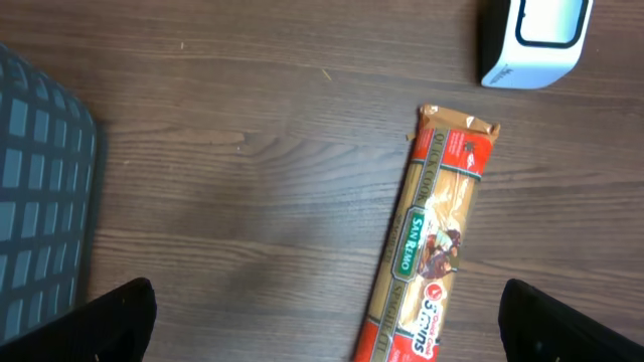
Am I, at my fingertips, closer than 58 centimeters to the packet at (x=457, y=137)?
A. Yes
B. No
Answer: A. Yes
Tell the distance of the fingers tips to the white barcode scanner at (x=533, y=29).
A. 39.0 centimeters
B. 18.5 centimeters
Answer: A. 39.0 centimeters
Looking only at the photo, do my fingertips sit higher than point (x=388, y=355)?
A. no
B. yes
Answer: B. yes
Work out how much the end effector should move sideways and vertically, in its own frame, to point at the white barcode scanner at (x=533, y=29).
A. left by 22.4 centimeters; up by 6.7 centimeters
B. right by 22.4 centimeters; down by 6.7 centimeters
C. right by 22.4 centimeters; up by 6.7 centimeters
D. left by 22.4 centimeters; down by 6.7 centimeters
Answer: C. right by 22.4 centimeters; up by 6.7 centimeters
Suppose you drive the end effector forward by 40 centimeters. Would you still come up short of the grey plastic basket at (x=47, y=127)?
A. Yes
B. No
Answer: B. No
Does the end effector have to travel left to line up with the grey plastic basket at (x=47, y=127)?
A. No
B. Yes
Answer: B. Yes
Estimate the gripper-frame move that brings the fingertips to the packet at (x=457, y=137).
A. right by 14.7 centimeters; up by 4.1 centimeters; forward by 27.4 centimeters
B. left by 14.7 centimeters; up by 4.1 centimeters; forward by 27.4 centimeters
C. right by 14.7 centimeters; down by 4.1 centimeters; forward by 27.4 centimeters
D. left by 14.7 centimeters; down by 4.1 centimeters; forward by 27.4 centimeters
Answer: C. right by 14.7 centimeters; down by 4.1 centimeters; forward by 27.4 centimeters
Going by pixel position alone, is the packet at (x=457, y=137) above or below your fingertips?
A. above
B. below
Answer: A. above
